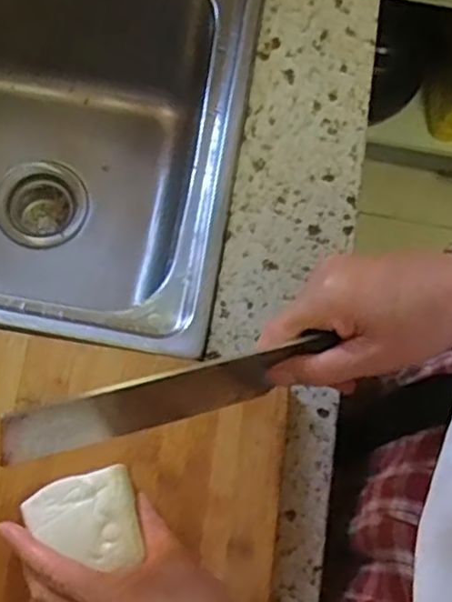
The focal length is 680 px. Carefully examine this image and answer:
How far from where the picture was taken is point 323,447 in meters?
0.54

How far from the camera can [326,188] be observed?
1.995 ft

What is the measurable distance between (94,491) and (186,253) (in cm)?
22.9

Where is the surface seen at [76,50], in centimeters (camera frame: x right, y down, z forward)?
(-17.2, -28.3, 76.6)

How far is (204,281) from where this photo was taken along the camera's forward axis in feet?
1.81

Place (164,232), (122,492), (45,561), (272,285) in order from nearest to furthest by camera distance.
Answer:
(45,561)
(122,492)
(272,285)
(164,232)

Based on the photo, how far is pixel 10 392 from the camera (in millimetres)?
489

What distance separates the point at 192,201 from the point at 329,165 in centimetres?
12.4

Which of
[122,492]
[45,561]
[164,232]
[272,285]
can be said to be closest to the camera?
[45,561]

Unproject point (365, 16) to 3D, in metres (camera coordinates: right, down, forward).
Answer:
(0.124, -0.264, 0.674)

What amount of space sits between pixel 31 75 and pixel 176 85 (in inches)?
6.97

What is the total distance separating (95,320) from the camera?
54.4 cm

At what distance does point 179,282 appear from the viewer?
57.1cm

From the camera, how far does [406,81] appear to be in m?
1.31

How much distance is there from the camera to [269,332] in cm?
39.6

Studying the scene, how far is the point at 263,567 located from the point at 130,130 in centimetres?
54.8

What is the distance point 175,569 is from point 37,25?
0.60 metres

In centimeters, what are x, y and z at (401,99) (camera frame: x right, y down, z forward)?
(31.6, -37.2, 135.0)

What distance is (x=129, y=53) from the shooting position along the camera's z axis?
75.7 cm

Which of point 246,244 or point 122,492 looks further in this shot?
point 246,244

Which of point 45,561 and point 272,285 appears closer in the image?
point 45,561

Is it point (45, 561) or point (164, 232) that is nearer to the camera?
point (45, 561)

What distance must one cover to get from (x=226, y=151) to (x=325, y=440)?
0.26 m
